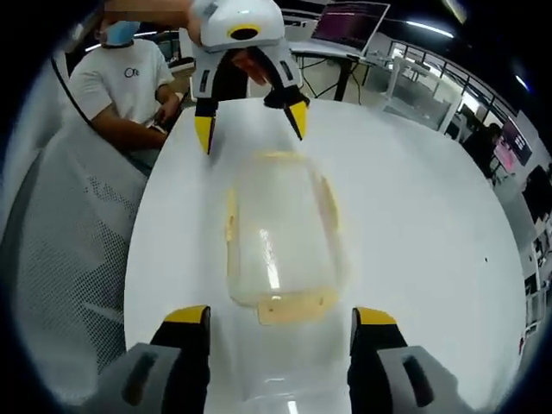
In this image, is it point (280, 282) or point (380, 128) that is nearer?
point (280, 282)

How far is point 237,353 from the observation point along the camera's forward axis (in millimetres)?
120

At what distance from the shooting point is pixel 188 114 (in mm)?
328

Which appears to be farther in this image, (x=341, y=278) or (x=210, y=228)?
(x=210, y=228)

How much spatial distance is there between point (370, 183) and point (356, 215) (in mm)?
70

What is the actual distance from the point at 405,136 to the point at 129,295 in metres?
0.615

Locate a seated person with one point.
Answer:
[121,86]

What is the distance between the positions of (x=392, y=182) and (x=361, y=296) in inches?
7.42

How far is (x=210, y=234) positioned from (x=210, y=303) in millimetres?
70

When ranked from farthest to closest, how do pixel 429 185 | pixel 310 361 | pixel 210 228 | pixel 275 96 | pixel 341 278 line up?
pixel 275 96 > pixel 429 185 > pixel 210 228 > pixel 341 278 > pixel 310 361

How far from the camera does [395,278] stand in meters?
0.162

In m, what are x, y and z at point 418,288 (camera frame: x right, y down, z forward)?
(0.167, 0.082, 0.154)

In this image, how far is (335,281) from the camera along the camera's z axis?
0.524 ft

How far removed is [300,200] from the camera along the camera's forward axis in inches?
8.17

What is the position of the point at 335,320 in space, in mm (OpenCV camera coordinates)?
(52, 92, 140)

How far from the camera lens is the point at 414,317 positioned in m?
0.136

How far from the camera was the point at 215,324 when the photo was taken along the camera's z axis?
13.2 cm

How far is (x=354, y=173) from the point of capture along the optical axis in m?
0.242
